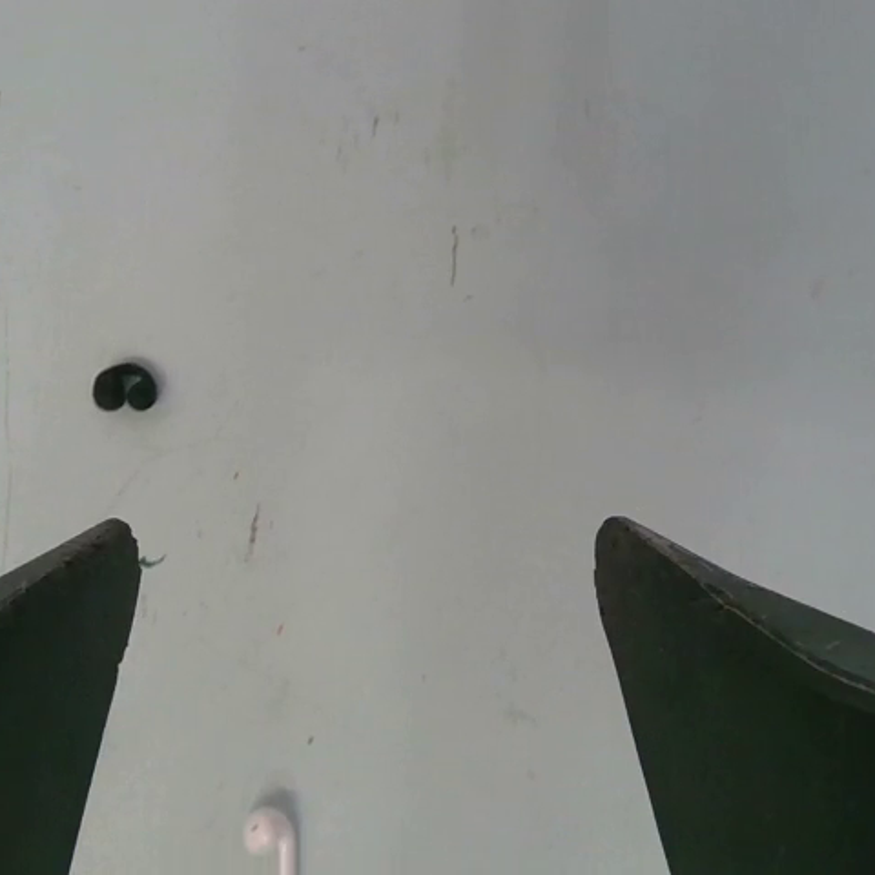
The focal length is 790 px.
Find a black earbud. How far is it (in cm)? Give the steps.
Position in the image: (123, 387)
Edge pixels: (93, 386), (157, 386)
Span in the image = 157 - 93 = 64 px
True span ≈ 2.8 cm
Depth = focal length · true span / span in the image = 790 · 2.8 / 64 = 34.6 cm
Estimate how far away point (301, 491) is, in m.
0.321
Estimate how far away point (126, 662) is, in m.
0.322
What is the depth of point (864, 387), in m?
0.288
